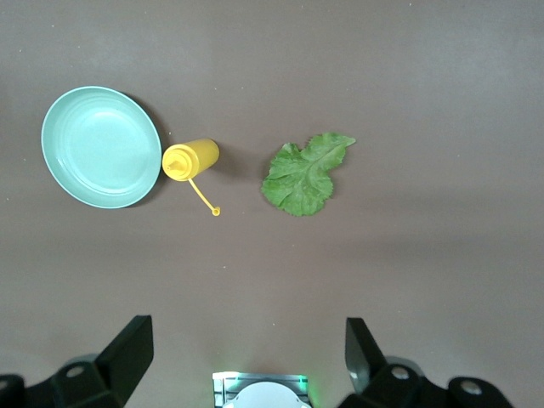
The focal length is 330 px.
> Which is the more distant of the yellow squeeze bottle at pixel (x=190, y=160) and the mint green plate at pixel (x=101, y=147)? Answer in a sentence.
In this photo, of the yellow squeeze bottle at pixel (x=190, y=160) and the mint green plate at pixel (x=101, y=147), the more distant one is the mint green plate.
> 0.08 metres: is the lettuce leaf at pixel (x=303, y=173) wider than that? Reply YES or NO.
YES
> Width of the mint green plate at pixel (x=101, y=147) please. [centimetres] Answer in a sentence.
From the image, the width of the mint green plate at pixel (x=101, y=147) is estimated at 19.8 centimetres.
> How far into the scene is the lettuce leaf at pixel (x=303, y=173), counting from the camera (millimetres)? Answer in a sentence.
The lettuce leaf at pixel (x=303, y=173) lies at roughly 545 millimetres from the camera.
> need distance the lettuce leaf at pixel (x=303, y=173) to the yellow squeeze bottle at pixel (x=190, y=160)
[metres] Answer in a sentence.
The distance from the lettuce leaf at pixel (x=303, y=173) to the yellow squeeze bottle at pixel (x=190, y=160) is 0.206 metres.
